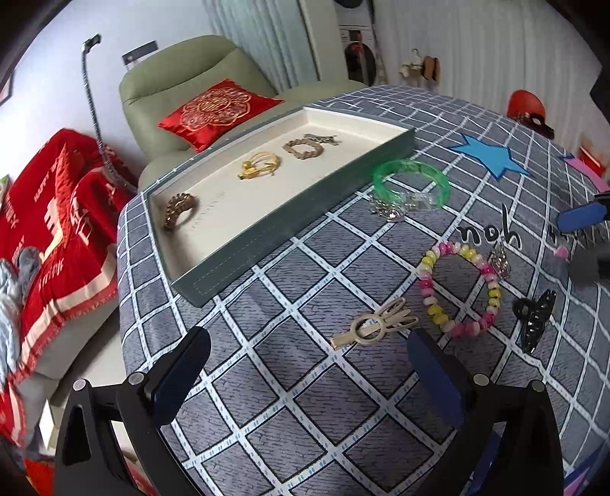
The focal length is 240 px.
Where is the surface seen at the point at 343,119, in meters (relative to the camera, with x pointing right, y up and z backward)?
(0.052, 0.205, -0.295)

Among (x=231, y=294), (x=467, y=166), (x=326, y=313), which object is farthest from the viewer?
(x=467, y=166)

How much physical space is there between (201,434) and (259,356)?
0.225 feet

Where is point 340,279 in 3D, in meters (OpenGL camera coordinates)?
(0.022, -0.013, -0.159)

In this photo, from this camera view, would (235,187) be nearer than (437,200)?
No

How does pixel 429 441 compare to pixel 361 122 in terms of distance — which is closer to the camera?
pixel 429 441

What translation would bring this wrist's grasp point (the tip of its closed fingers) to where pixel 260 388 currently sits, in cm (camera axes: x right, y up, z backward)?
(-2.8, -4.1, 0.6)

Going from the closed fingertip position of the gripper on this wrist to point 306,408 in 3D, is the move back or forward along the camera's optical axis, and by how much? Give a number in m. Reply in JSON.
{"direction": "back", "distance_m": 0.018}

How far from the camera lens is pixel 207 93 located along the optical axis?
786mm

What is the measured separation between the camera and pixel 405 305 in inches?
5.39

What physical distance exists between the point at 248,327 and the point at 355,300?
7.3cm

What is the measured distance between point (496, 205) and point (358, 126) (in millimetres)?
208

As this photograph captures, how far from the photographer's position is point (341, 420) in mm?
104

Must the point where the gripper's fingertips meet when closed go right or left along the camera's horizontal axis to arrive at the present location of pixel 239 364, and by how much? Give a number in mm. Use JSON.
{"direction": "left", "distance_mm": 44}

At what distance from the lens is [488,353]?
0.102 m

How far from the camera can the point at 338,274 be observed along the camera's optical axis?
0.531ft

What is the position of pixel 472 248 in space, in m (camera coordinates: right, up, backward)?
(0.120, 0.009, -0.142)

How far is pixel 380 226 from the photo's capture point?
0.181 meters

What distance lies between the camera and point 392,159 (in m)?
0.222

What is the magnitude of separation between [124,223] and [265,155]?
0.818 feet

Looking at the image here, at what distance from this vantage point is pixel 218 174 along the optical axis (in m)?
0.299

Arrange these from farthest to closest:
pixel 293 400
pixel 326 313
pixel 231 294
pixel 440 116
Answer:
pixel 440 116
pixel 231 294
pixel 326 313
pixel 293 400

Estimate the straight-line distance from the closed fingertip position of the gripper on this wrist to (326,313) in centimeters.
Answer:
2.0

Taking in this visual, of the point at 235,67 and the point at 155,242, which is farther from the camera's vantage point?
the point at 235,67

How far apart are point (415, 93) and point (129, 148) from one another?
1.552m

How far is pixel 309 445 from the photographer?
0.099 m

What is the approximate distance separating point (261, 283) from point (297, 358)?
63mm
